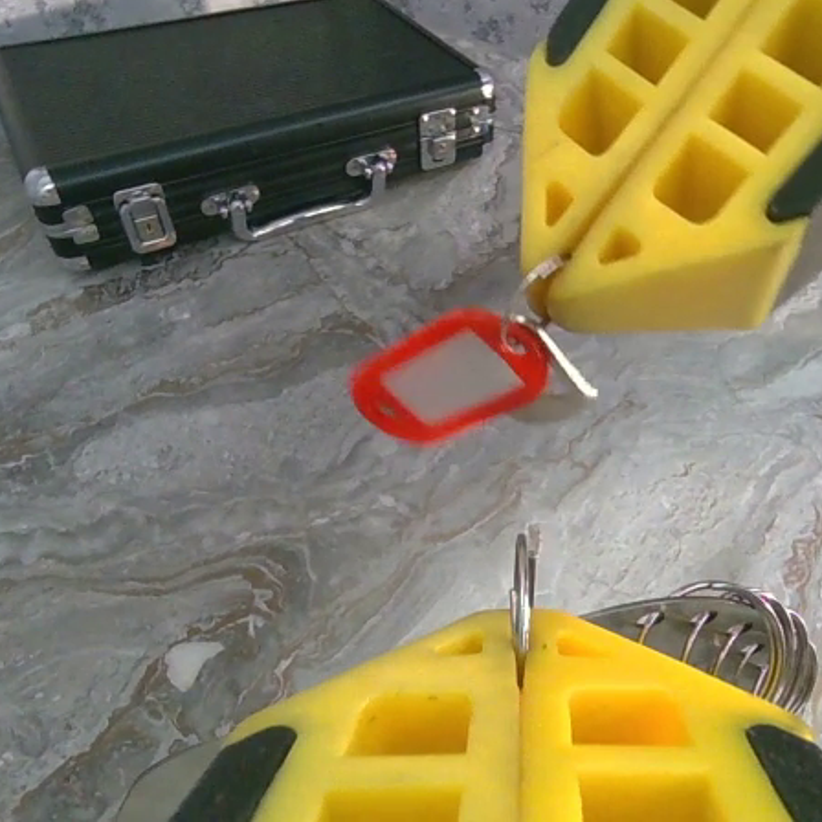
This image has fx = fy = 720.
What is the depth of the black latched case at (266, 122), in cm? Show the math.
Physical size ≈ 29.3 cm
Edge pixels: (16, 161), (493, 87)
Size in pixels = sqrt((493 - 16)^2 + (161 - 87)^2) = 483 px
Depth = focal length * physical size / size in pixels = 720 * 29.3 / 483 = 43.7 cm
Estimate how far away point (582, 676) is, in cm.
7.3
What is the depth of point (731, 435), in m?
0.38
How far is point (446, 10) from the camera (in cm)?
79.0
